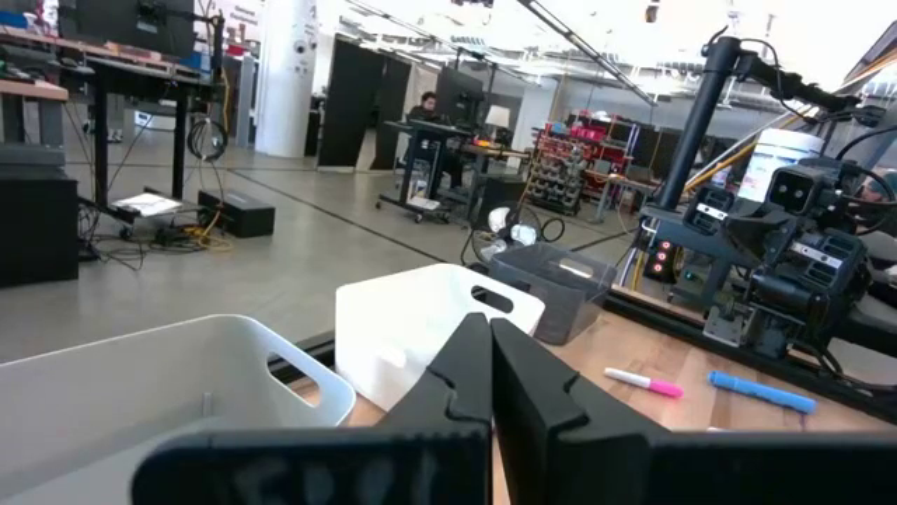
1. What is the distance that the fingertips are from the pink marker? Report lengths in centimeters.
34.9 cm
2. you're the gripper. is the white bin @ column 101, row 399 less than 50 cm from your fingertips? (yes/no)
Yes
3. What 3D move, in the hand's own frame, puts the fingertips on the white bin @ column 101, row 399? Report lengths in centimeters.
21.7 cm left; 11.3 cm down; 12.2 cm forward
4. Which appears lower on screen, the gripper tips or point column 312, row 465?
Point column 312, row 465
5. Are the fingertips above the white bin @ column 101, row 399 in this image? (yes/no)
Yes
